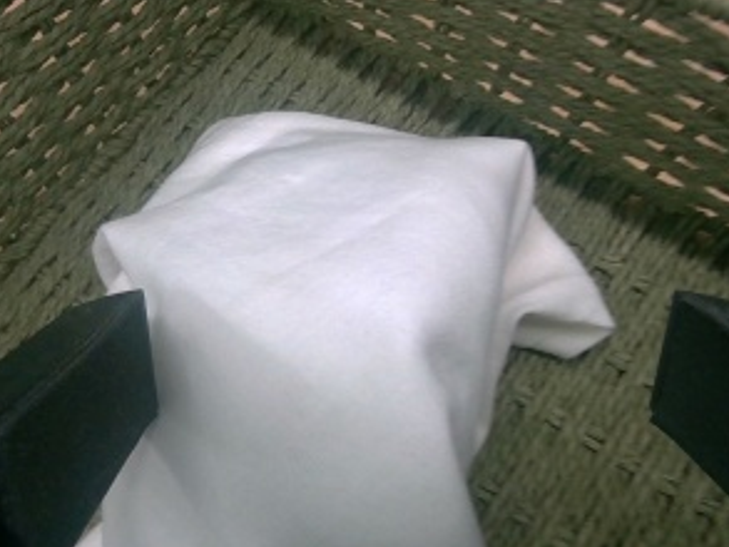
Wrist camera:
* **closer one (the cloth at (327, 336), the spot at (668, 249)):** The cloth at (327, 336)
* **closer one (the spot at (727, 217), the spot at (610, 523)):** The spot at (610, 523)
* **closer one (the spot at (294, 374), the spot at (135, 100)):** The spot at (294, 374)
* **camera depth of the spot at (190, 374):** 8.5 cm
* **depth of the spot at (675, 426):** 8.8 cm
* **the spot at (610, 523) / the cloth at (327, 336) distance:** 10.7 cm
